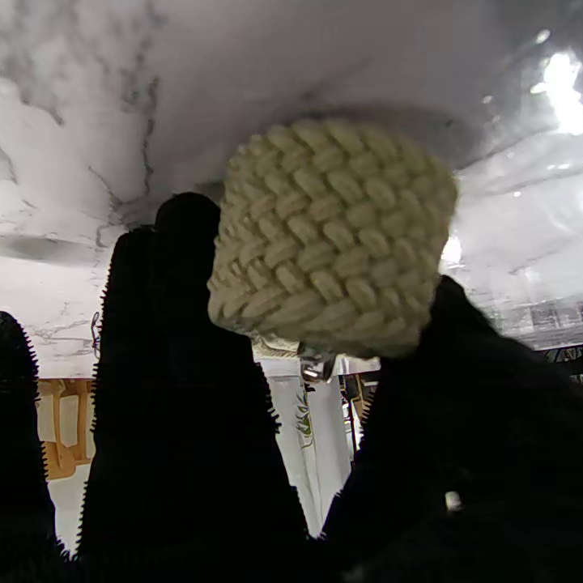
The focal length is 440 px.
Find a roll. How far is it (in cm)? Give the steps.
Location: (330, 236)
Edge pixels: (309, 347), (354, 122)
Span in pixels = sqrt((354 - 309)^2 + (347 - 122)^2) = 229 px
Real span: about 3.9 cm
Distance from the camera = focal length * real span / span in pixels = 440 * 3.9 / 229 = 7.5 cm
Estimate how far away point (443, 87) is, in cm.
7.6
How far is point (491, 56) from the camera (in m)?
0.069
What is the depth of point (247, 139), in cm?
8.0
